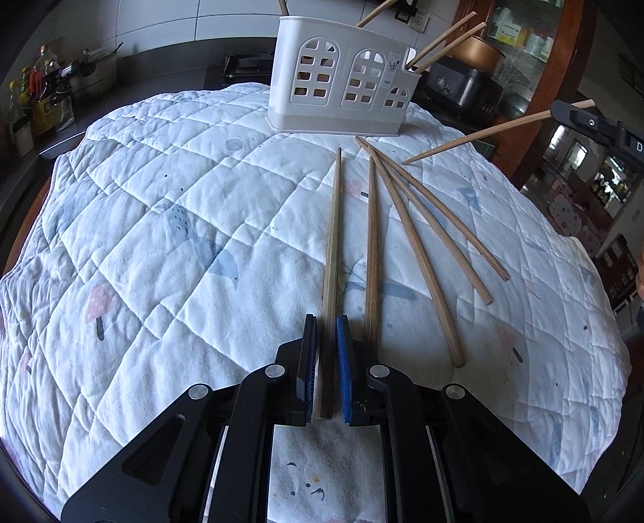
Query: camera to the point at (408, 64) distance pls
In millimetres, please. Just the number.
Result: 228
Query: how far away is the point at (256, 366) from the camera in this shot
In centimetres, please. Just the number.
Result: 10.7
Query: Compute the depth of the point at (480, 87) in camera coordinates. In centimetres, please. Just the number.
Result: 62.5
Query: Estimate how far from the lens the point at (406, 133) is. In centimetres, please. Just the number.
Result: 34.8
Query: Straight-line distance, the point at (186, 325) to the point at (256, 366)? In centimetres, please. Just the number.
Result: 4.3
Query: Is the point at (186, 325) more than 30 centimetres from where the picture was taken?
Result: No.
